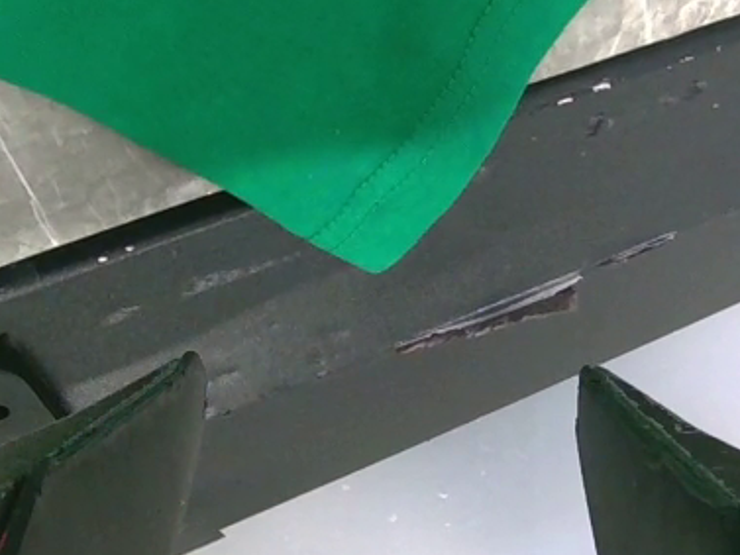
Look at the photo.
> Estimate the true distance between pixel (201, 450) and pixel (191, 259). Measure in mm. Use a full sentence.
The Euclidean distance from pixel (201, 450) to pixel (191, 259) measures 70 mm.
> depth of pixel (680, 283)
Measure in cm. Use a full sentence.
Pixel (680, 283) lies at roughly 26.3 cm from the camera.
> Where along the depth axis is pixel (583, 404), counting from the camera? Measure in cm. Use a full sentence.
The distance between the lens and pixel (583, 404) is 14.2 cm.
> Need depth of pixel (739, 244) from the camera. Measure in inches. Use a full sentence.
The camera is separated from pixel (739, 244) by 10.3 in.
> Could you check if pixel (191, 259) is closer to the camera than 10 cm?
No.
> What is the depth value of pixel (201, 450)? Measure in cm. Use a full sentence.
The camera is separated from pixel (201, 450) by 23.1 cm.
